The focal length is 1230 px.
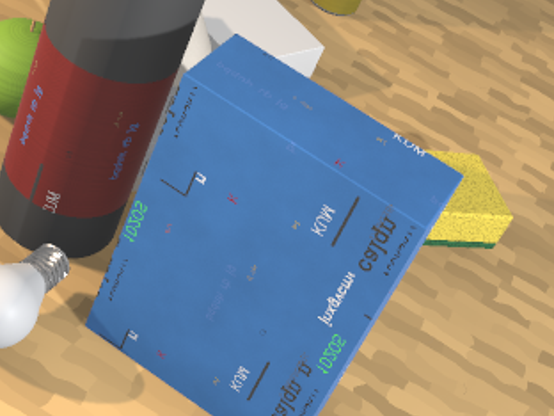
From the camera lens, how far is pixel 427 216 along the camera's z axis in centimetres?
63.6

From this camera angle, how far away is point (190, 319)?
73.7 centimetres

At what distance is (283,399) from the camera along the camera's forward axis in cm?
73.4

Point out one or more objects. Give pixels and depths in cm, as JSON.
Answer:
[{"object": "box", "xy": [265, 242], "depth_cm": 68.2}, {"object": "bottle", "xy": [112, 41], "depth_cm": 70.0}]

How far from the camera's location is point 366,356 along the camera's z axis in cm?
85.6

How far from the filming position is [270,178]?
0.659 metres
